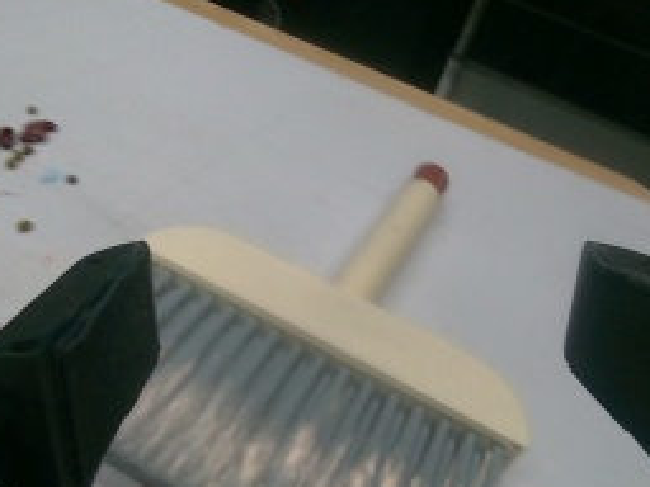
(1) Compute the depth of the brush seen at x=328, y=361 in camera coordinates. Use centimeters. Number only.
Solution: 20.9
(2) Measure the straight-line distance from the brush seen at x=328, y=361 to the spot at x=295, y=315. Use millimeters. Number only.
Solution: 22
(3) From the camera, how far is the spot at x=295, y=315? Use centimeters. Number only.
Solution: 21.5
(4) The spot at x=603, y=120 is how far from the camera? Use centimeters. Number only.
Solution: 162.9
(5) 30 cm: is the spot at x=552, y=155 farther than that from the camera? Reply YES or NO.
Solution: YES
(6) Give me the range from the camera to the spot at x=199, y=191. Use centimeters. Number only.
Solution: 29.1
